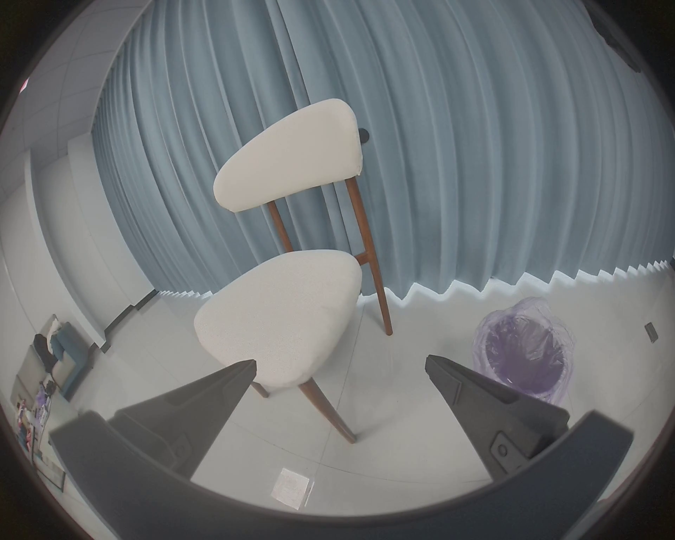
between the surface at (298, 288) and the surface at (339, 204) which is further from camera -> The surface at (339, 204)
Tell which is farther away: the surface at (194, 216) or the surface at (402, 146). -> The surface at (194, 216)
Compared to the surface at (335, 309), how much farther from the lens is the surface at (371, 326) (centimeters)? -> 49.4 centimeters
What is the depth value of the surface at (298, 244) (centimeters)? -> 87.5 centimeters
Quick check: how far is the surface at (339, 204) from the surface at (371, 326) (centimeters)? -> 53.7 centimeters
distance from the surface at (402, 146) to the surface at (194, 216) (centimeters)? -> 125.9 centimeters
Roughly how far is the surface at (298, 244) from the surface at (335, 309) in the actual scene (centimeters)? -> 64.0 centimeters
